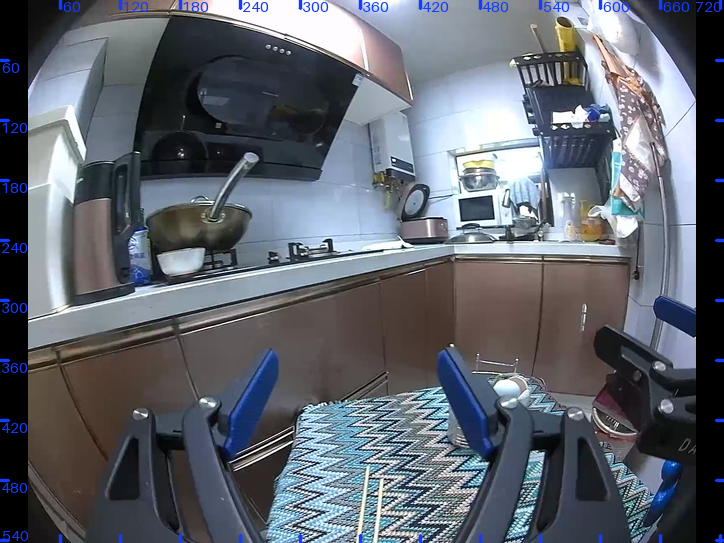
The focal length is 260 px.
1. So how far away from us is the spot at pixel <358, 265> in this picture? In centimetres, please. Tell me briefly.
Close to 68.6 centimetres.
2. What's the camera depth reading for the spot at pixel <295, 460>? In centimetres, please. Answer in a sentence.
That's 39.3 centimetres.
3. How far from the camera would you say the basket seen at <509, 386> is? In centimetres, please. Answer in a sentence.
It's about 32.8 centimetres away.
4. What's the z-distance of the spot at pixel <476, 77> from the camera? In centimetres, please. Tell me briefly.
131.2 centimetres from the camera.
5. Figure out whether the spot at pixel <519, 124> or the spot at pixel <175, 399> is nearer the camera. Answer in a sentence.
I'd say the spot at pixel <175, 399>.
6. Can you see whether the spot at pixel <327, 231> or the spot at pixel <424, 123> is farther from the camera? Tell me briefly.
Probably the spot at pixel <424, 123>.
